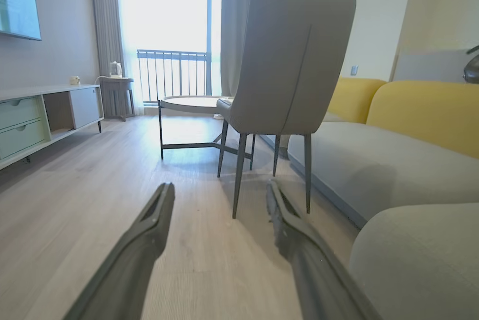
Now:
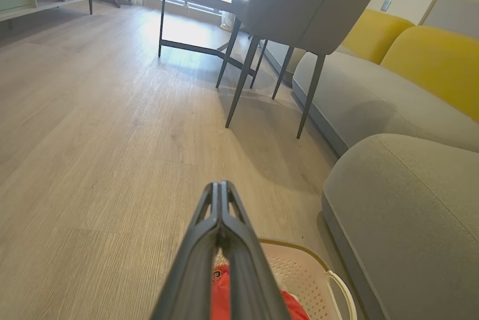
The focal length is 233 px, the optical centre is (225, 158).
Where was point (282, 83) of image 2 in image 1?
[280, 158]
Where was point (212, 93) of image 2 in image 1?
[215, 184]
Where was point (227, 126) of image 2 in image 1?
[234, 217]
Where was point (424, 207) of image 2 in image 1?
[459, 293]
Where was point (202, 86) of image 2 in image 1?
[204, 179]
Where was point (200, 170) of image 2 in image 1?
[213, 277]
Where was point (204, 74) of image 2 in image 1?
[205, 166]
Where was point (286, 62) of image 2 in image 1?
[277, 139]
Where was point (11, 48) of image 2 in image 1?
[28, 180]
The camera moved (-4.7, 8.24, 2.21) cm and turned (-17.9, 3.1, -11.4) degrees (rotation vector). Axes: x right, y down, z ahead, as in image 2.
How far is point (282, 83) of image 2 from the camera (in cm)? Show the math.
Match in image 1: (280, 158)
Lens distortion: small
Corrected for the turn = (280, 158) rotated by (17.9, -3.1, 11.4) degrees = (275, 94)
Disparity in y = 94 - 83 = 11 px
Pixels from centre = 94 - 158 = -64 px
Depth = (focal length · move down - pixels from centre · move ahead) / disparity = (233 · 8.24 - (-64) · 2.21) / 11 = (1919.92 - (-141.44)) / 11 = 2061.36 / 11 = 187.4 cm
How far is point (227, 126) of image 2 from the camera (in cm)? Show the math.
Match in image 1: (234, 217)
Lens distortion: small
Corrected for the turn = (234, 217) rotated by (17.9, -3.1, 11.4) degrees = (217, 143)
Disparity in y = 143 - 126 = 17 px
Pixels from centre = 143 - 158 = -15 px
Depth = (focal length · move down - pixels from centre · move ahead) / disparity = (233 · 8.24 - (-15) · 2.21) / 17 = (1919.92 - (-33.15)) / 17 = 1953.07 / 17 = 114.9 cm
